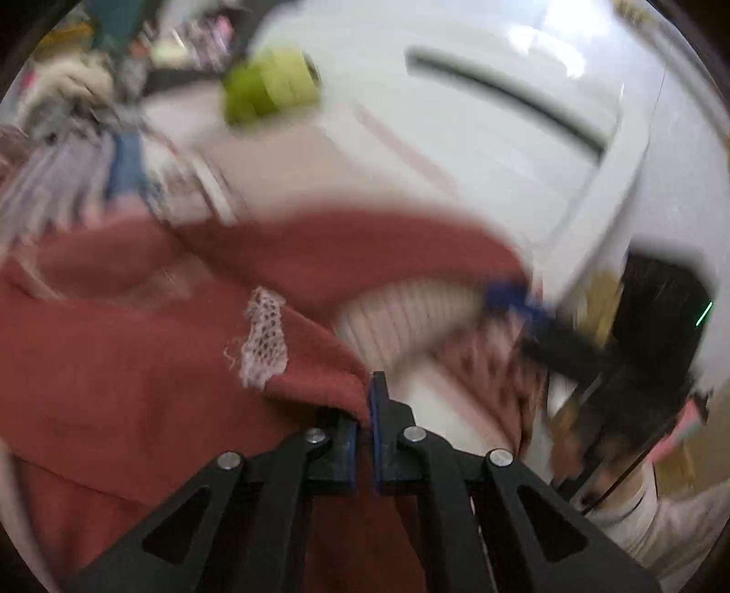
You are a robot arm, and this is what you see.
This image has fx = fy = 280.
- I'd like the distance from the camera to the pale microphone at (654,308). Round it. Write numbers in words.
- pale microphone not found
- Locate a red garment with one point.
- (137,388)
